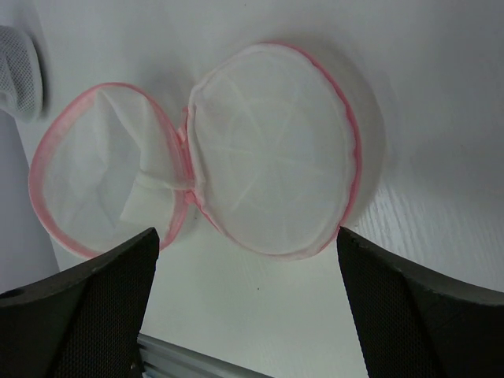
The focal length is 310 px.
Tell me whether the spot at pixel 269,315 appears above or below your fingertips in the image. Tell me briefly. The spot at pixel 269,315 appears below the fingertips in the image.
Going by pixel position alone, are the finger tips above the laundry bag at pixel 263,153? No.
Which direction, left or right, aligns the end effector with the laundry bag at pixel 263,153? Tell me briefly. Right!
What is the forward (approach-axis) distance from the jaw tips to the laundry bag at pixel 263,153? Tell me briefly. Approximately 3.9 inches.
